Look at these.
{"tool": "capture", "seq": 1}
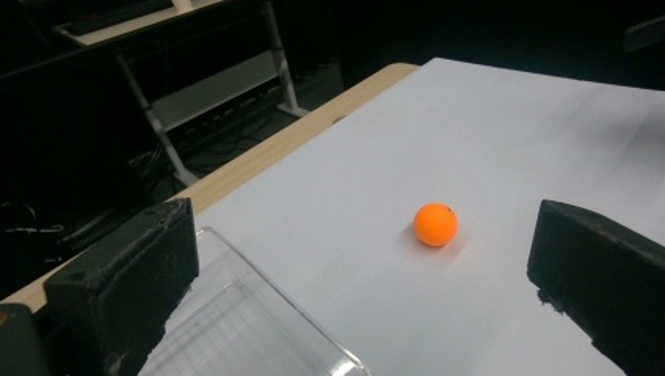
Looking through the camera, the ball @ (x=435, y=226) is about 31.0 centimetres away.
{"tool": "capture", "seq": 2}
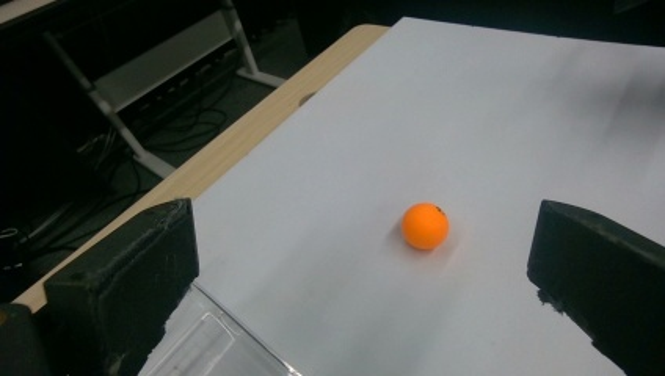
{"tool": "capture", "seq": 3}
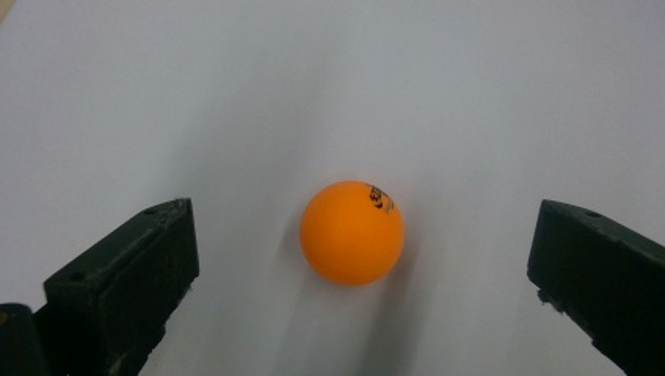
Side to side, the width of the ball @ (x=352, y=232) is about 3.9 centimetres.
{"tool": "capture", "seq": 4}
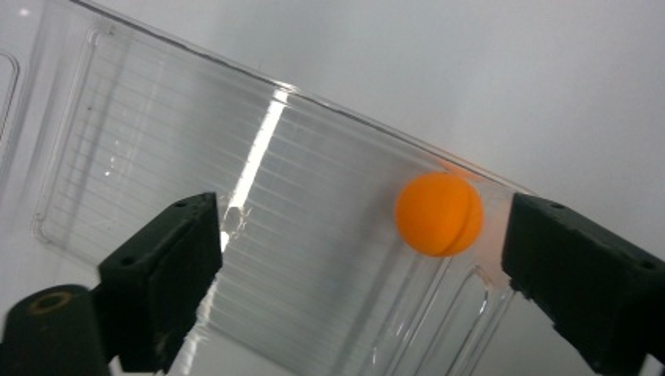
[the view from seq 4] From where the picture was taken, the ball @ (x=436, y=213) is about 15.2 centimetres away.
